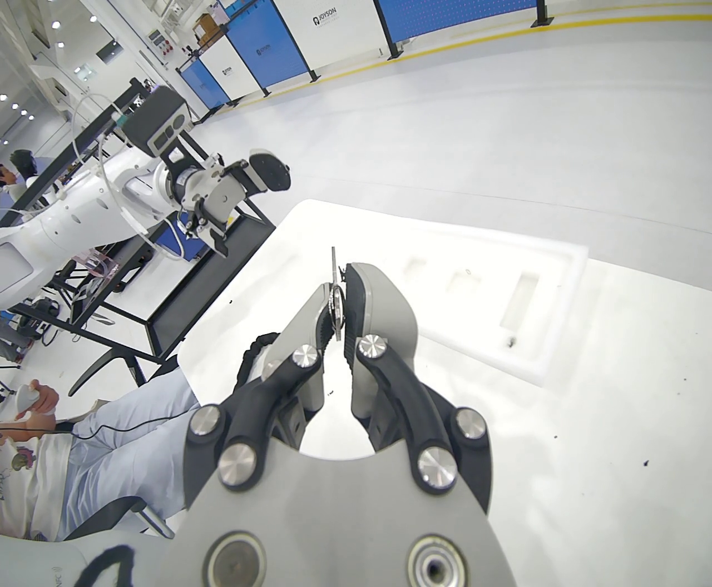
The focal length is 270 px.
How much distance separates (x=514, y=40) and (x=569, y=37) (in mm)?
381

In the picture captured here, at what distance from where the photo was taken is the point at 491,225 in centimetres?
113.2

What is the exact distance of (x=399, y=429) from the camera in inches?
2.71

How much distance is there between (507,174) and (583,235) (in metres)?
0.47

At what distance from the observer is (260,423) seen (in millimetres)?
65

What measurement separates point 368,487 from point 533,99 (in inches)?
80.54

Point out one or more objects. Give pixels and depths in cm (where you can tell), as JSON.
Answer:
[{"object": "foam tray", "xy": [500, 266], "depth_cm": 41.4}, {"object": "small metal key", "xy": [334, 266]}]

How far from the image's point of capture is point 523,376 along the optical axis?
33.5 centimetres

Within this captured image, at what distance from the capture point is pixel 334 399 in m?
0.45

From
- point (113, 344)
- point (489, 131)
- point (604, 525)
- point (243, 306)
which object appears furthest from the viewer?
point (489, 131)

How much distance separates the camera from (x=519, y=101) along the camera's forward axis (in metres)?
1.47

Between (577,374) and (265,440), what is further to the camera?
(577,374)

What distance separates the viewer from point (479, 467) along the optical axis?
0.197ft

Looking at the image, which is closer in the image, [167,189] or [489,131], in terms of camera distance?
[167,189]

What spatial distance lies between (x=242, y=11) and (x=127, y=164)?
4072 millimetres

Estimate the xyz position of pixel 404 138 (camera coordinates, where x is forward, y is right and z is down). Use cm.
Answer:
(176.1, 38.7, -95.9)

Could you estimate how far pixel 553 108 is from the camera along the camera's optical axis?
132.7 centimetres

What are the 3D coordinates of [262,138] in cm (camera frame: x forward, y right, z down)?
(304.7, -98.8, -166.1)
